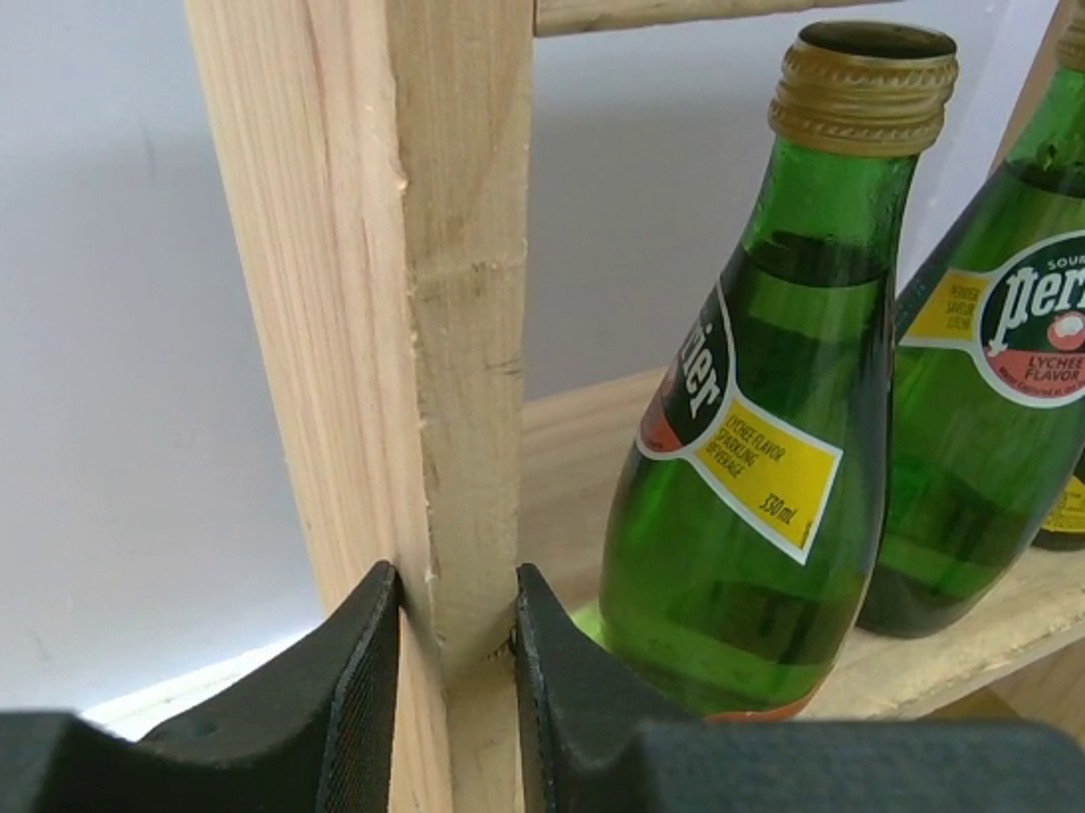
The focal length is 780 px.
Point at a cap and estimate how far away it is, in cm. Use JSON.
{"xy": [867, 88], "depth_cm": 12.5}
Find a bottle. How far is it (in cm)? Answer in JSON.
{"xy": [1008, 308], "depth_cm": 19.6}
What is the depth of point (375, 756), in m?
0.106
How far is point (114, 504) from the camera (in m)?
0.418
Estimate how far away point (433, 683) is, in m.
0.136
